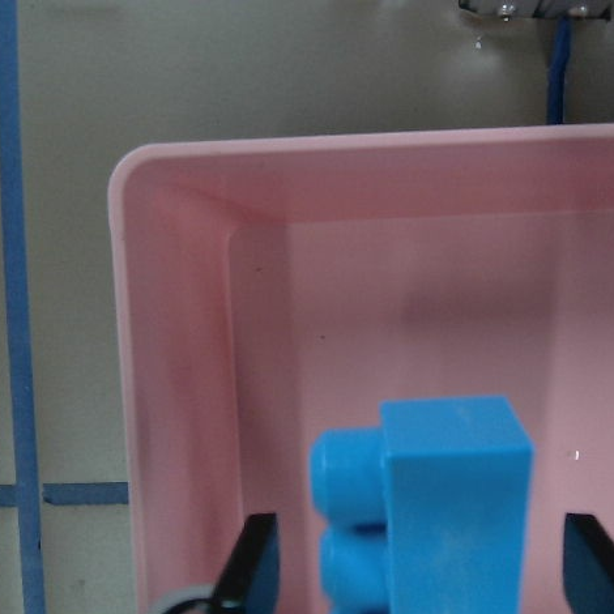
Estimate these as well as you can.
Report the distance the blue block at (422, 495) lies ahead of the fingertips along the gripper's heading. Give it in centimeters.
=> 2.2
